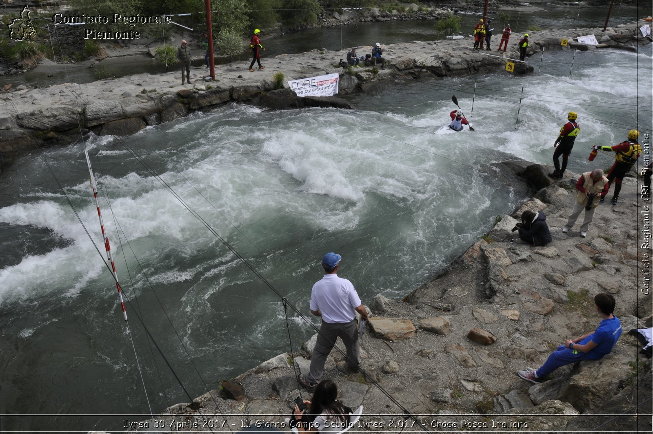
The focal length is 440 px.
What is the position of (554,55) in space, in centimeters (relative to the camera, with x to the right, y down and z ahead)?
(1471, -1040, 2862)

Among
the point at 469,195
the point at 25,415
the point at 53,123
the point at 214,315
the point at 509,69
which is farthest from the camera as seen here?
the point at 509,69

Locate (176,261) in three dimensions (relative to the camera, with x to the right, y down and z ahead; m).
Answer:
(-3.14, 0.93, 9.30)

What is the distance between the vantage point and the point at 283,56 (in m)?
23.7

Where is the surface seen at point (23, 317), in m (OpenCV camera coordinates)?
(-5.42, 1.80, 7.93)

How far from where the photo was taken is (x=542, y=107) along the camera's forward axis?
61.6ft

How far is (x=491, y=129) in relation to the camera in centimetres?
1648

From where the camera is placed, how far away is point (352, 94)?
811 inches

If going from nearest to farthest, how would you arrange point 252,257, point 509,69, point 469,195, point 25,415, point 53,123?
point 25,415, point 252,257, point 469,195, point 53,123, point 509,69

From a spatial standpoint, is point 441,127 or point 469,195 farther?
point 441,127

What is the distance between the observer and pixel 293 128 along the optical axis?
15.7 m

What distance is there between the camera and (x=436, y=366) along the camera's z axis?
235 inches

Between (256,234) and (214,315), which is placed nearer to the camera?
(214,315)

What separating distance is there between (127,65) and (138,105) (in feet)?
33.4

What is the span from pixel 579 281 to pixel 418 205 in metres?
4.53

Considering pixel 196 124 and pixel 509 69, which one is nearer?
pixel 196 124

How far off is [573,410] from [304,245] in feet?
20.6

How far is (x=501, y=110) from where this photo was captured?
18422 mm

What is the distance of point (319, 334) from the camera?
5320mm

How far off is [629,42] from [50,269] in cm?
3960

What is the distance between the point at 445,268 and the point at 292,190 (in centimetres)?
475

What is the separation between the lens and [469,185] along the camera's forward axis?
12477mm

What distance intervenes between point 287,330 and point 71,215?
649cm
